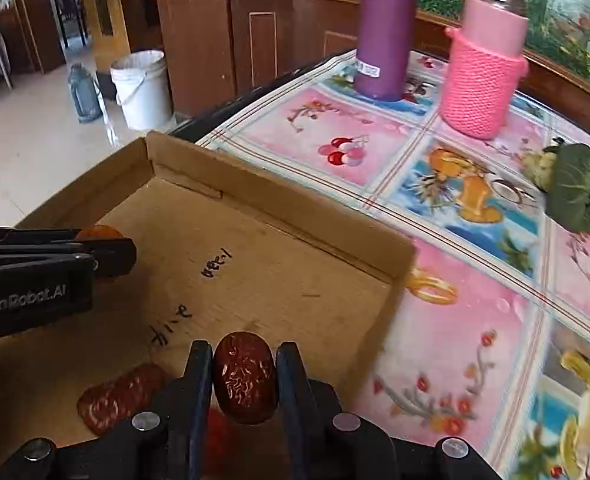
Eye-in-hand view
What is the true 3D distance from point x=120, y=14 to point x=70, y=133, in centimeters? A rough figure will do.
76 cm
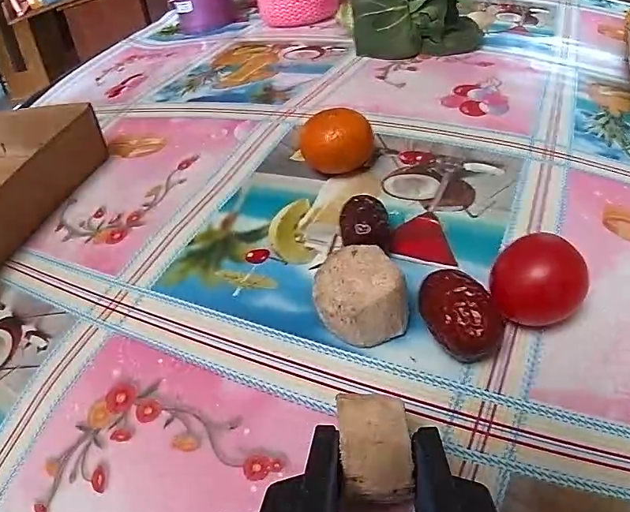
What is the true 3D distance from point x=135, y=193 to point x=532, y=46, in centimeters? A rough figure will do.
31 cm
